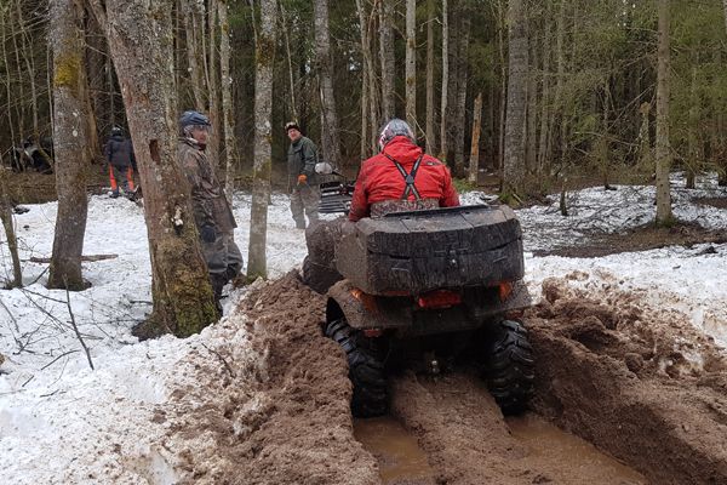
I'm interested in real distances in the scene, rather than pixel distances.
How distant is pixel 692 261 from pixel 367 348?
19.7 ft

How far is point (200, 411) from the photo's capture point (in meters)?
4.08

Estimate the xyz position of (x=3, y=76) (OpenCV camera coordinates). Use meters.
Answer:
(-10.97, -5.03, 19.12)

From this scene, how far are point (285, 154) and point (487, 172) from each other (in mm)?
10860

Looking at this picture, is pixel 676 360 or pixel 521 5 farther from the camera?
pixel 521 5

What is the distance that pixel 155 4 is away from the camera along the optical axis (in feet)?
21.2

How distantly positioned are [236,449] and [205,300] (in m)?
2.72

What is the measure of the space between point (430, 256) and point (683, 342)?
10.2 feet

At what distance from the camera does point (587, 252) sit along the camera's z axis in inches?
442

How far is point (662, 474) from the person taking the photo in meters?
3.64

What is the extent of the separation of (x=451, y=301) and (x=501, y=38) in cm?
2566

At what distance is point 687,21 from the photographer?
12484 millimetres

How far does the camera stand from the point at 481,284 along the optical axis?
157 inches

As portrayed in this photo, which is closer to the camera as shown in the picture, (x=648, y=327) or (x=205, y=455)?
(x=205, y=455)

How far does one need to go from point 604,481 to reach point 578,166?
1258 centimetres

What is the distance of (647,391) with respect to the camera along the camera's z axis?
406 cm

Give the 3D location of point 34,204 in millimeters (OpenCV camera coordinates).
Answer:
(-9061, -1051, 17312)

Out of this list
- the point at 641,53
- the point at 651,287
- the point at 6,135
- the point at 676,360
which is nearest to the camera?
the point at 676,360

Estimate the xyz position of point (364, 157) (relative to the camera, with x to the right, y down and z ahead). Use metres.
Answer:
(0.02, -3.07, 22.56)

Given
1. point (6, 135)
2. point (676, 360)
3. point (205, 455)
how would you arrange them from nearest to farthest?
point (205, 455), point (676, 360), point (6, 135)

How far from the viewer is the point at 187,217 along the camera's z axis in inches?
241

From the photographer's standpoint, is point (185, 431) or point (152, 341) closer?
point (185, 431)

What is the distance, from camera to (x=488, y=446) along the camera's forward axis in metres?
3.96
